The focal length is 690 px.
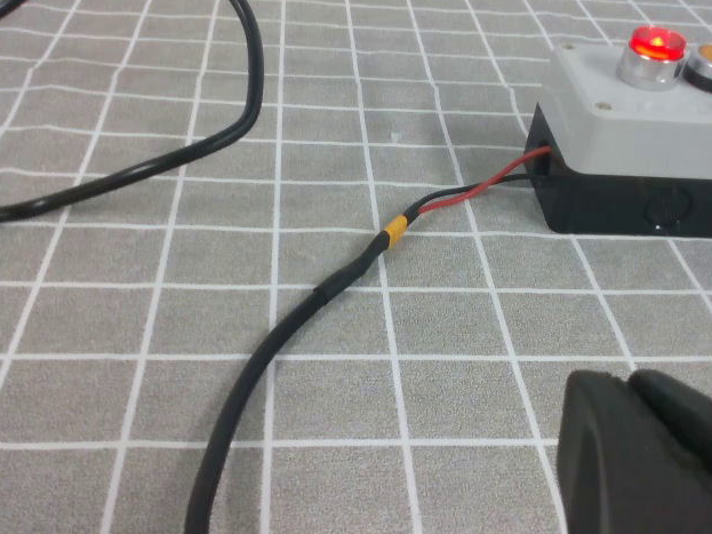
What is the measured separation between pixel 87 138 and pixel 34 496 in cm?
21.4

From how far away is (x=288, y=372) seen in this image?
26.6 cm

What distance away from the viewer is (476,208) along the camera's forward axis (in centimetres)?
35.5

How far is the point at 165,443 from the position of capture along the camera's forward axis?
0.239 meters

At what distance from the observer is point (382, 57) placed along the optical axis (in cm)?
47.7

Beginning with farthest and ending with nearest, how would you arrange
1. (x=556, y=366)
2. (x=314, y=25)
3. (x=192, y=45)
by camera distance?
(x=314, y=25)
(x=192, y=45)
(x=556, y=366)

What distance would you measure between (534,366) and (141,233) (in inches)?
7.25

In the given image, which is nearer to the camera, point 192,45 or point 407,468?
point 407,468

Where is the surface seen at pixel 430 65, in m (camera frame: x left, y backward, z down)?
(-0.050, -0.471, -0.136)

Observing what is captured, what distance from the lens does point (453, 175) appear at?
375 millimetres

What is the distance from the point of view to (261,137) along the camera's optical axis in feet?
1.280

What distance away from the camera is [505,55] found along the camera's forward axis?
0.491 meters

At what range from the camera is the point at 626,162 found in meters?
0.318

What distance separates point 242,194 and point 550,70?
0.168m

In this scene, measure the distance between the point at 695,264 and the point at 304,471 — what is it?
215mm

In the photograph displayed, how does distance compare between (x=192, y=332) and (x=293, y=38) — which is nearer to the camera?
(x=192, y=332)

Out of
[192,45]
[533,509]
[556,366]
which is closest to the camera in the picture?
[533,509]

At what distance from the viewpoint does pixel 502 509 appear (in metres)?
0.229

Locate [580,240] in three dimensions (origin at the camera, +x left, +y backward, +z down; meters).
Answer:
(-0.109, -0.340, -0.013)

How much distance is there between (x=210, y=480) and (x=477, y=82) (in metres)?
0.327

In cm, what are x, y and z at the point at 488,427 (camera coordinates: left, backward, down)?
(-4.8, -25.4, 5.9)

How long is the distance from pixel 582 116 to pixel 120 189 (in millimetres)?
221

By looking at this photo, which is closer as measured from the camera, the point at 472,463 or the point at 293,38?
the point at 472,463
